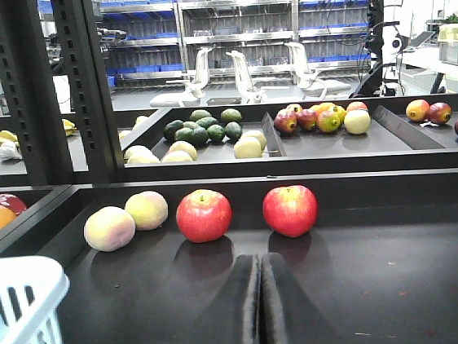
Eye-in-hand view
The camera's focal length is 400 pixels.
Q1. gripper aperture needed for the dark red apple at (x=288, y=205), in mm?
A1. Something like 97 mm.

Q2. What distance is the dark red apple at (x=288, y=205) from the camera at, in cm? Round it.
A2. 69 cm or so.

